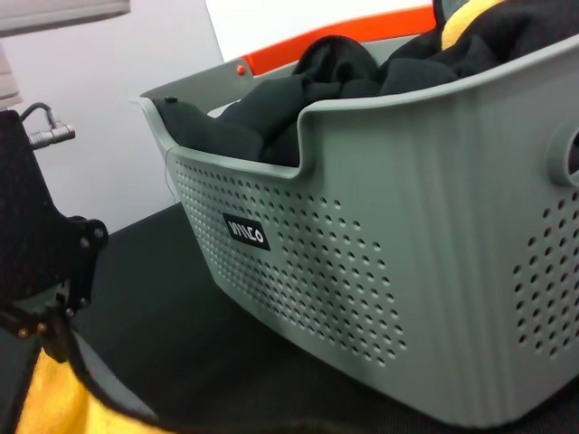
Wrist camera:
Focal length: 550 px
nearest pick (the surface at (283, 93), the surface at (142, 295)): The surface at (283, 93).
the surface at (164, 250) to the surface at (142, 295) straight line: 11 centimetres.
depth at the surface at (488, 32): 33 centimetres.
additional distance the surface at (102, 181) beyond the surface at (370, 231): 51 centimetres.
